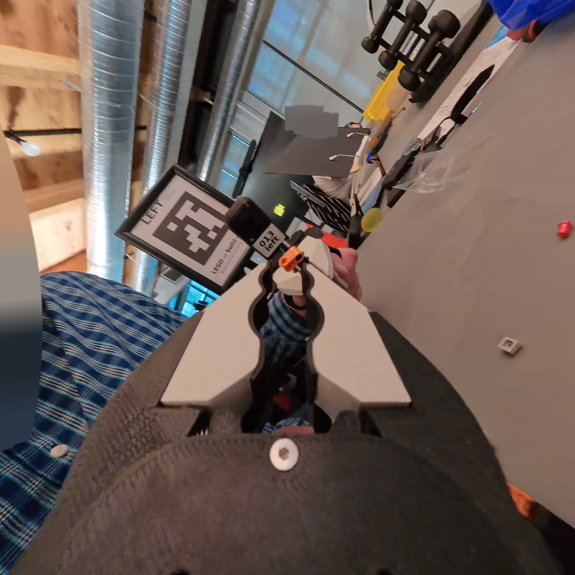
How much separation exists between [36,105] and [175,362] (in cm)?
360.3

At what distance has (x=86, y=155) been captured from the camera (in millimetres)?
2508

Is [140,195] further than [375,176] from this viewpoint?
Yes

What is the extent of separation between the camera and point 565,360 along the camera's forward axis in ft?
0.401

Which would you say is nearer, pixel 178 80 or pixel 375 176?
pixel 375 176

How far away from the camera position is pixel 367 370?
72 mm

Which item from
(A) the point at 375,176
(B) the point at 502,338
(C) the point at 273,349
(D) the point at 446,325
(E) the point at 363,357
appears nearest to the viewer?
(E) the point at 363,357

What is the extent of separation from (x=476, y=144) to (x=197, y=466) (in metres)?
0.450

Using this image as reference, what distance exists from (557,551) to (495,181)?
28.4 centimetres

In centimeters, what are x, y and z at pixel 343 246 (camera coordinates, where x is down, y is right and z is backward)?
(-58.5, 79.8, -343.0)

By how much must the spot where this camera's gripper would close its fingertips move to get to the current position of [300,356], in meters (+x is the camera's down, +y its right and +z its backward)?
(0.134, 0.022, -0.263)

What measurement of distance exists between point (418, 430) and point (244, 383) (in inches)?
1.77

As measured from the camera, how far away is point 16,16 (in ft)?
5.990

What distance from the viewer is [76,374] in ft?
0.761

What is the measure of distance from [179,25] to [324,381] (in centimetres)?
361.8

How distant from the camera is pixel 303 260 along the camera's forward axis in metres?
0.162

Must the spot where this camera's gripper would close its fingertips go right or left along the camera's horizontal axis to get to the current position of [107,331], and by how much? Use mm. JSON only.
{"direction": "left", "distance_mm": 214}

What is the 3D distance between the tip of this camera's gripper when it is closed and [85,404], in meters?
0.225

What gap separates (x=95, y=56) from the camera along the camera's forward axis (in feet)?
6.460

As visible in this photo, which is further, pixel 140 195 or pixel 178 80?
pixel 140 195

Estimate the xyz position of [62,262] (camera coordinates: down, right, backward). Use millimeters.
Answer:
(-364, -3308, -3550)

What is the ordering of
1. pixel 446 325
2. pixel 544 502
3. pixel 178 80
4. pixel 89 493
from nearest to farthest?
pixel 89 493, pixel 544 502, pixel 446 325, pixel 178 80

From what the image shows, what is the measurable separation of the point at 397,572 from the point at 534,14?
0.539 metres

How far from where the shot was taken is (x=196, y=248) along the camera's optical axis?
63.9 centimetres

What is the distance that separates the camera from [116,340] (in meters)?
0.281

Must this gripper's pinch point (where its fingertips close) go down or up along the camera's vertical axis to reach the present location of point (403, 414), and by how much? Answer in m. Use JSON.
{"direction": "down", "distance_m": 0.047}

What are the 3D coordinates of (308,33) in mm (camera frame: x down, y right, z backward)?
(-3896, 329, -3703)
